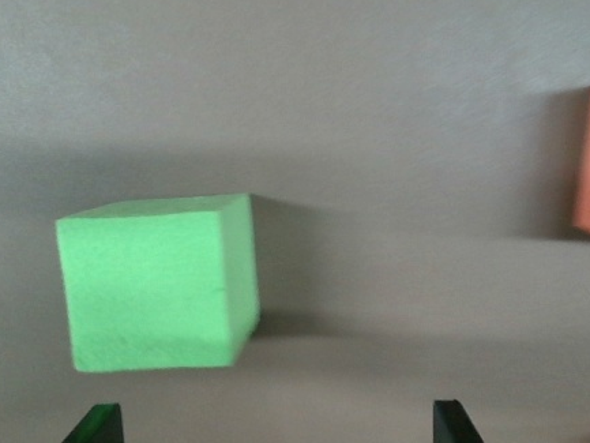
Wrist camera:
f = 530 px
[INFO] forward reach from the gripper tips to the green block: 0.025 meters
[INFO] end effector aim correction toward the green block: left 0.044 meters, up 0.038 meters
